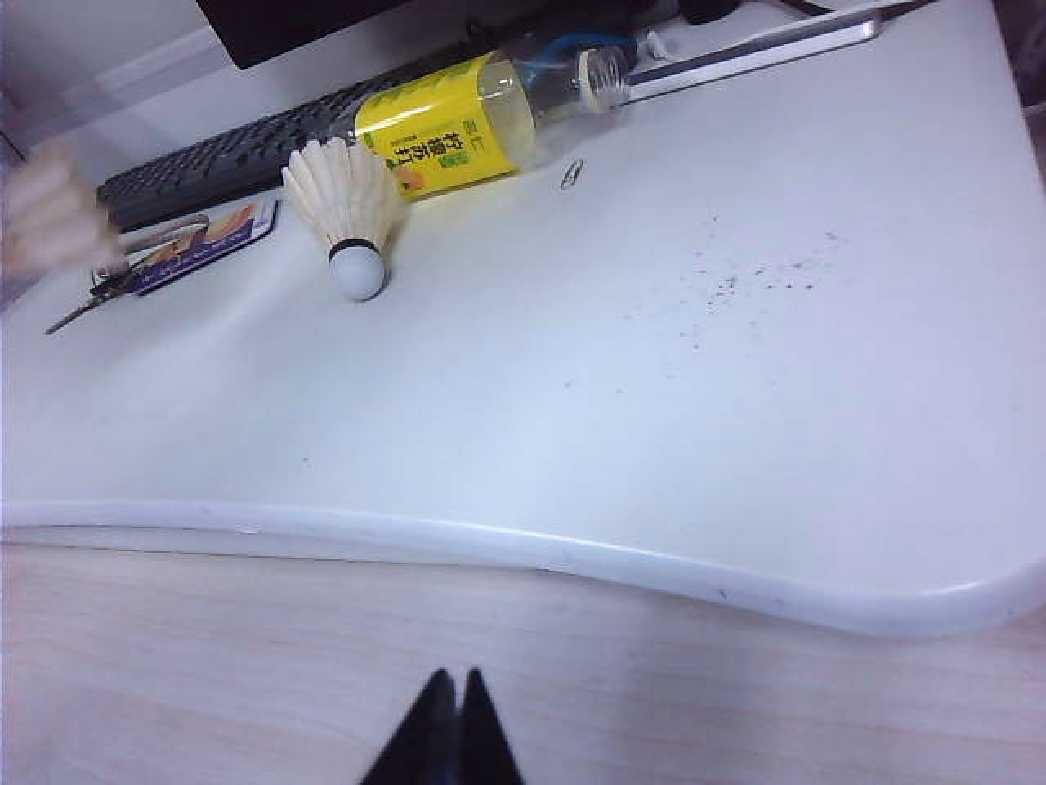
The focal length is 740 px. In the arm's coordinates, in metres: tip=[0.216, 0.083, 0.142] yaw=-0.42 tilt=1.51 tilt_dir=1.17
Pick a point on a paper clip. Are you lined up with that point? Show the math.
Paper clip: at (571, 174)
Where the gripper would land if lowered vertically: below the image
Gap right in the image ≈ 0.004 m
Gap up in the image ≈ 0.330 m
Image right, in the arm's axes = (cos(yaw), sin(yaw)) = (cos(-0.42), sin(-0.42)) = (0.913, -0.408)
Image up, in the arm's axes = (-sin(yaw), cos(yaw)) = (0.408, 0.913)
Move = gap right × image right + gap up × image up = 0.004 × (0.913, -0.408) + 0.330 × (0.408, 0.913) = (0.138, 0.300) m
Goal = tip + move = (0.216, 0.083) + (0.138, 0.300) = (0.354, 0.383) m
Length of the move = √(0.138² + 0.300²) = 0.330 m
Lined up (within 0.02 m)? 0.330 ≥ 0.02, so no
